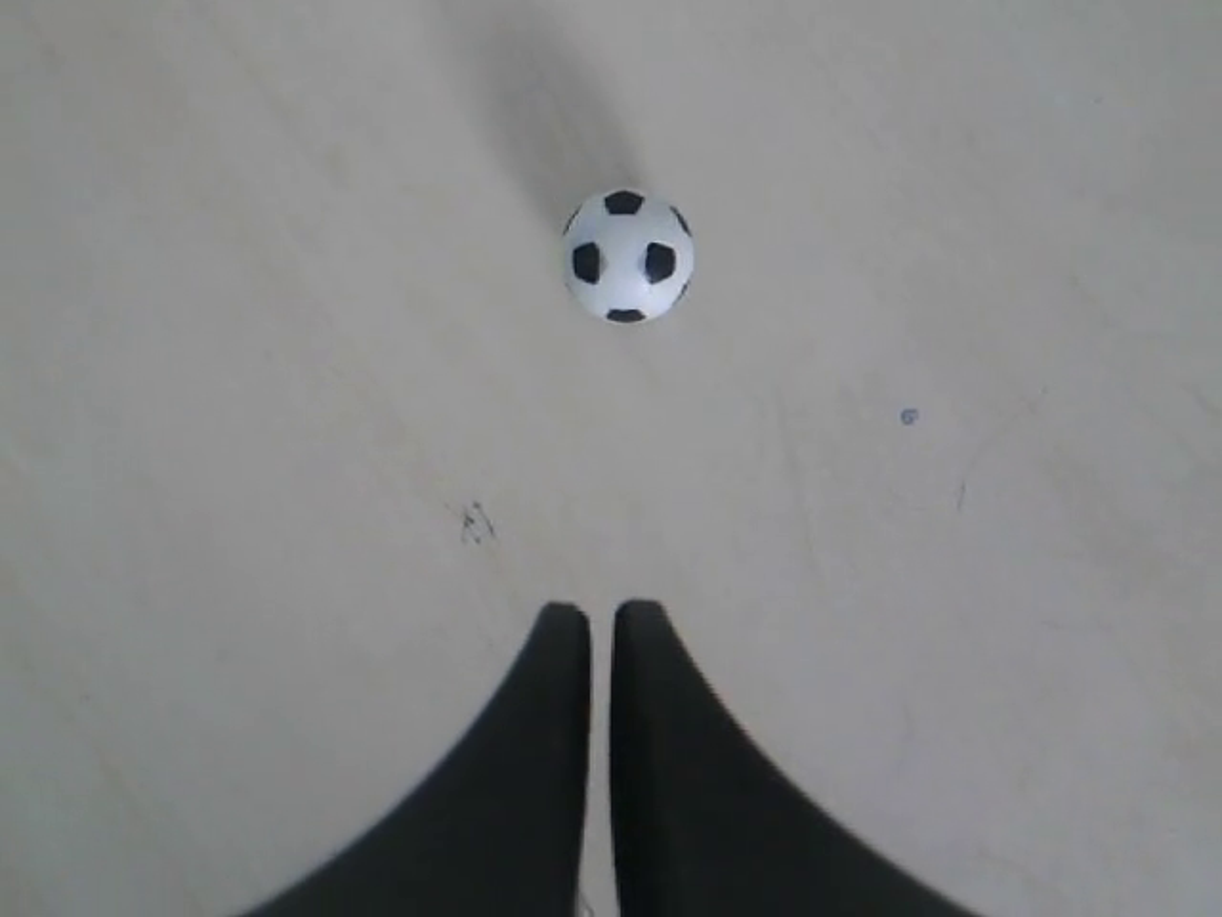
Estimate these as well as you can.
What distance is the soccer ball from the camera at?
Somewhere near 0.230 m.
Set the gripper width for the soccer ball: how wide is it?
0.032 m, roughly.
